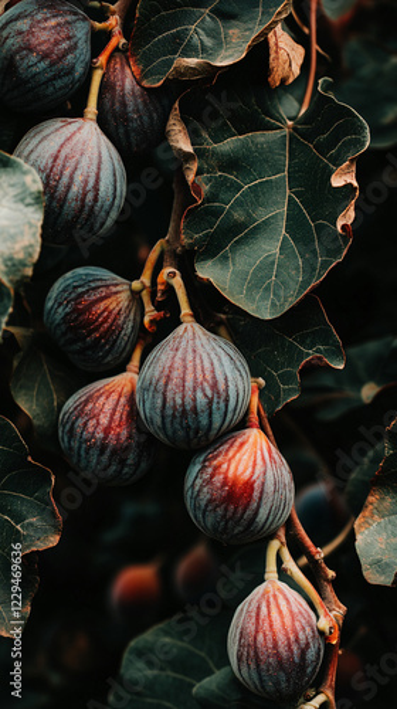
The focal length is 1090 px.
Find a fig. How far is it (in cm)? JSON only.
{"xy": [75, 179], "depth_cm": 43.5}
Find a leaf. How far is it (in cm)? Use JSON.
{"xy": [267, 192], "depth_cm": 47.2}
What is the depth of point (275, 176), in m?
0.47
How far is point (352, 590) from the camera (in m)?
0.56
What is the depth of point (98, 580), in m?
0.63
